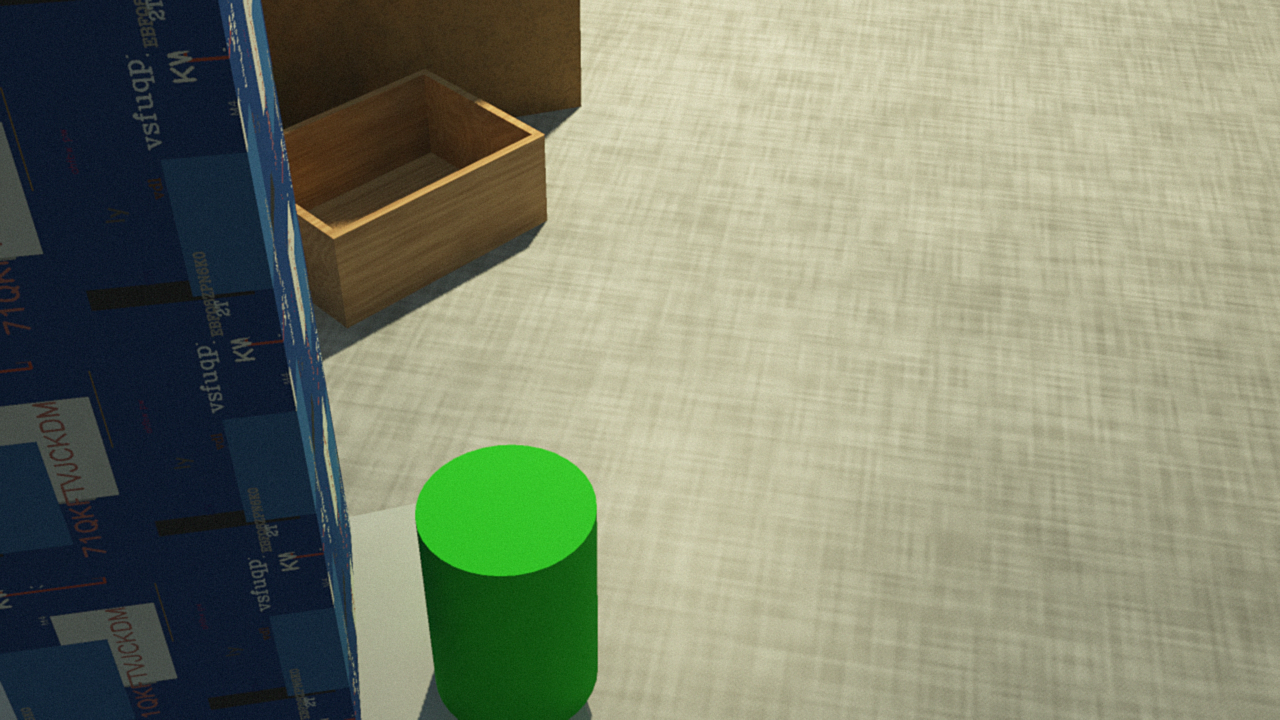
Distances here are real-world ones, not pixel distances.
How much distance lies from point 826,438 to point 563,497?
0.249 m

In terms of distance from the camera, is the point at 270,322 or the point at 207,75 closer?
the point at 207,75

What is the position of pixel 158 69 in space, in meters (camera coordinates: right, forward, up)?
(-0.068, 0.200, 0.041)

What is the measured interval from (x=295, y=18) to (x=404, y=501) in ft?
0.839

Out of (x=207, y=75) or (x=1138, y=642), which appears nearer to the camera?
(x=207, y=75)

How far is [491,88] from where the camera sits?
696mm

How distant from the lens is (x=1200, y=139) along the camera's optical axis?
704 mm

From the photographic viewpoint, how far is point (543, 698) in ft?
1.021

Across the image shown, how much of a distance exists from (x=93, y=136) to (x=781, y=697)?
302 millimetres

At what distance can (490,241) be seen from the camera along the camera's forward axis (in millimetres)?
620

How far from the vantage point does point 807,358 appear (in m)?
0.569

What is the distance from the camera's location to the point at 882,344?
577mm

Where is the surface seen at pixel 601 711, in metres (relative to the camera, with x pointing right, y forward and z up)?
(-0.012, 0.438, -0.109)

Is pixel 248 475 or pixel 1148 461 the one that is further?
pixel 1148 461

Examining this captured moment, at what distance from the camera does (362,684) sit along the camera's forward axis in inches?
12.92

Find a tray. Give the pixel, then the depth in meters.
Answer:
(396, 163), 0.666 meters

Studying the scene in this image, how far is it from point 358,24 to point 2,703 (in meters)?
0.404

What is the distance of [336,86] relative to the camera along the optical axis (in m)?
0.667
